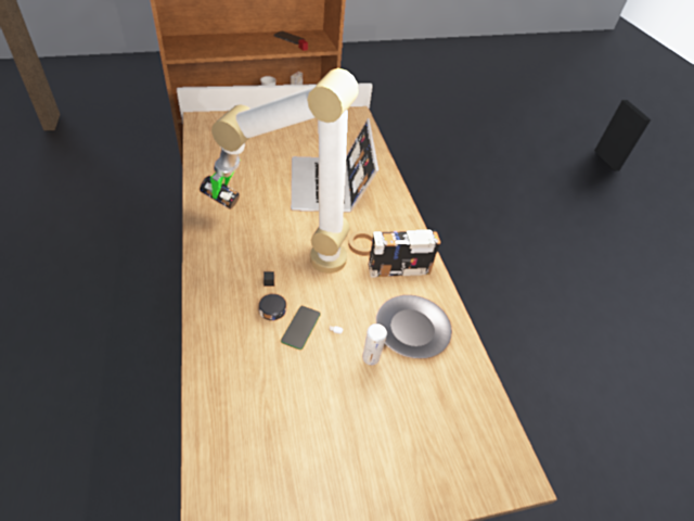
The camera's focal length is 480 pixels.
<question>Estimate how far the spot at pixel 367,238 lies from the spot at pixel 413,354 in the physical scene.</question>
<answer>50 centimetres</answer>
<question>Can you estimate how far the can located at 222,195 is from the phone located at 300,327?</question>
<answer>52 centimetres</answer>
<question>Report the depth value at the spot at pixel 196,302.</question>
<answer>148 centimetres</answer>
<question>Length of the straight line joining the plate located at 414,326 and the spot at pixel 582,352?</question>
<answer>129 centimetres</answer>
